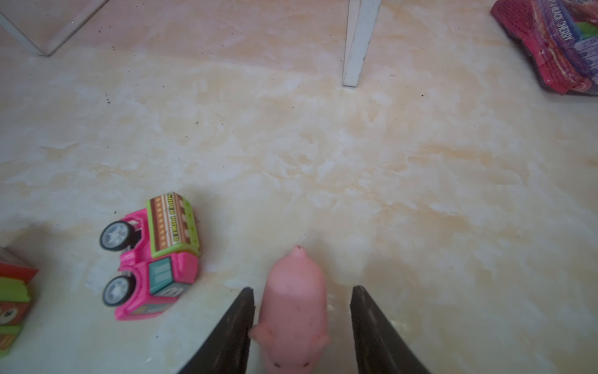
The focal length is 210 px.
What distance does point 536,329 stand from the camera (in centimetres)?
10.6

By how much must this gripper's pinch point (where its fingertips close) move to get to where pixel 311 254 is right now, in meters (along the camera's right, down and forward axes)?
(0.007, -0.009, 0.027)

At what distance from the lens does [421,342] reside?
4.09 inches

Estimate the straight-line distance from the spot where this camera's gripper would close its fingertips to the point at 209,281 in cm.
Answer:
5.3

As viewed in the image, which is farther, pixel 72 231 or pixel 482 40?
pixel 482 40

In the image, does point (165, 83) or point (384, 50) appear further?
point (384, 50)

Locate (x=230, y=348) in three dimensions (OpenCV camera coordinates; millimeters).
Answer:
(-22, 50, 65)

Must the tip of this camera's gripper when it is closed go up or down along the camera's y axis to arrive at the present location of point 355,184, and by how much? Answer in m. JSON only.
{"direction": "up", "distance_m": 0.046}

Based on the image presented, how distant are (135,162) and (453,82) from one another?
0.262 m

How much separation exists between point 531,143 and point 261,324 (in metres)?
0.217

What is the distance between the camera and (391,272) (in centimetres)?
11.8

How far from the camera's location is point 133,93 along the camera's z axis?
0.176 m

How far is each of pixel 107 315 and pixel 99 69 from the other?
195 millimetres

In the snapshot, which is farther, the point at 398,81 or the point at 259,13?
the point at 259,13

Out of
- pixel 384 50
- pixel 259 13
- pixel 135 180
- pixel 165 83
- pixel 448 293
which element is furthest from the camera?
pixel 259 13

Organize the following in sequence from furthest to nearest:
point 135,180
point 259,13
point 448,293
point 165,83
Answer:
point 259,13 > point 165,83 > point 135,180 > point 448,293

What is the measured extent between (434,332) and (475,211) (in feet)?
0.243

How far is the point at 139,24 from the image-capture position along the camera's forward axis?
219 millimetres

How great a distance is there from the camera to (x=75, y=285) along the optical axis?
11.3cm

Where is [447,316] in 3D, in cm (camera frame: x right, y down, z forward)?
(7.6, 6.8, 10.9)

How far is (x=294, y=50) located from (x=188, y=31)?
0.113 metres

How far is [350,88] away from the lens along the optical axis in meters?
0.180

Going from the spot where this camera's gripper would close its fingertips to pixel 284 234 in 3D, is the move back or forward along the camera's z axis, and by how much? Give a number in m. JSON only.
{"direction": "forward", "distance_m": 0.031}

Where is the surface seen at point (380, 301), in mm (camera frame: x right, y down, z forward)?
(42, 62, 111)

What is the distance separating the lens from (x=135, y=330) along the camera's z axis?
0.343 feet

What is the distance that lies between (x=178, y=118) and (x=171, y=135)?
16mm

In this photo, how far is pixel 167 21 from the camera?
8.68 inches
